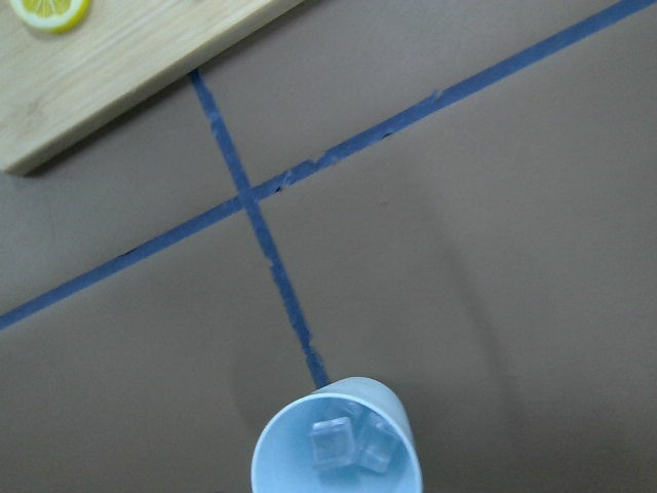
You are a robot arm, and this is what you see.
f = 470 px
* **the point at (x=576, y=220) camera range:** 27 centimeters
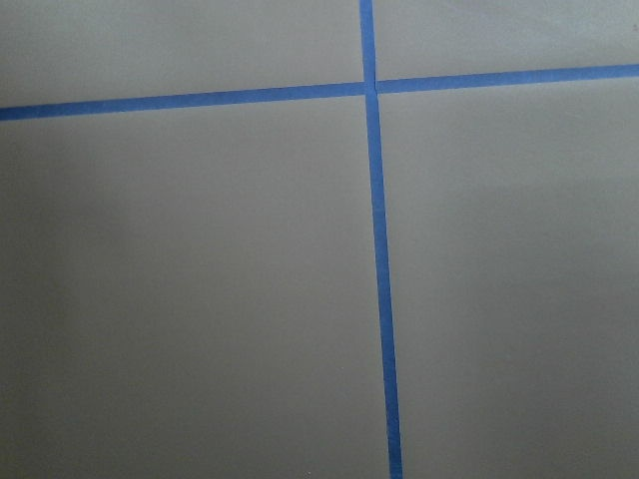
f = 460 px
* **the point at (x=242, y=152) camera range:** 35 centimeters
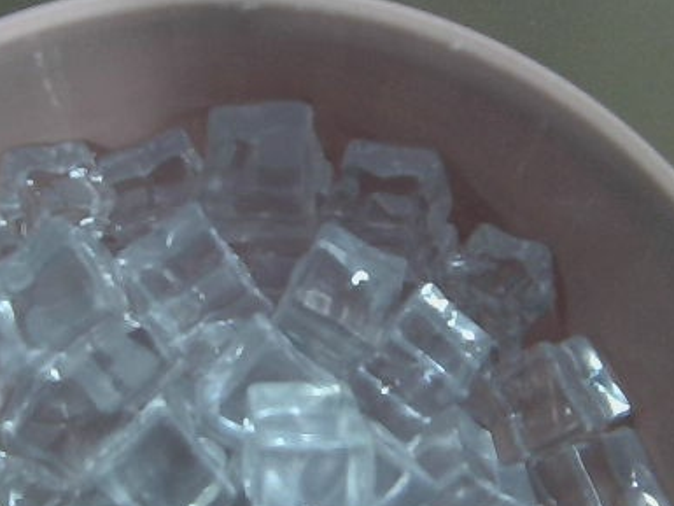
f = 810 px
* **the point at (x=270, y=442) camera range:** 14 centimeters
